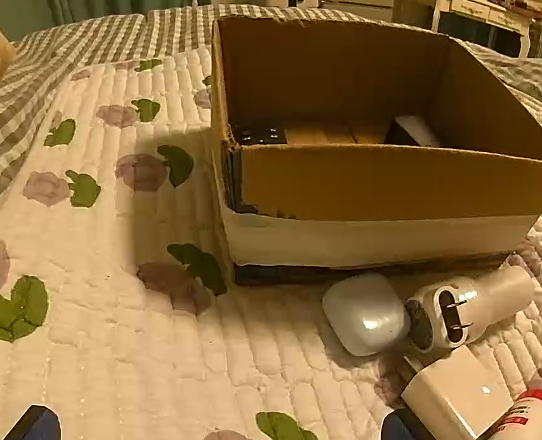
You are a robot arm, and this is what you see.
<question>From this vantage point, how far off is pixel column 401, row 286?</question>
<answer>24.6 centimeters</answer>
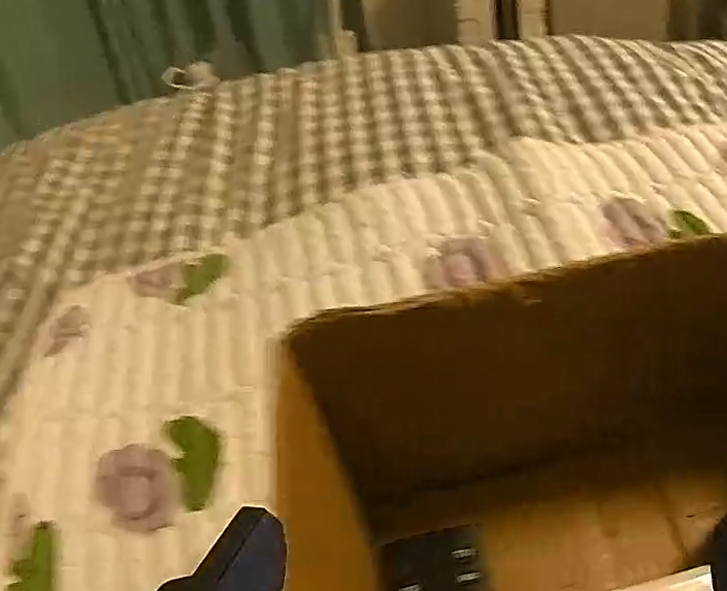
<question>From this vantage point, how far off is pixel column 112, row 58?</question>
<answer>201.2 centimeters</answer>
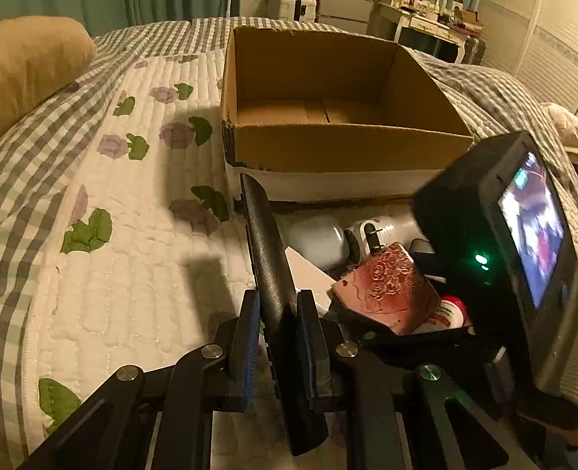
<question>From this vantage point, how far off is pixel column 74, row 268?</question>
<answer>11.8 centimeters</answer>
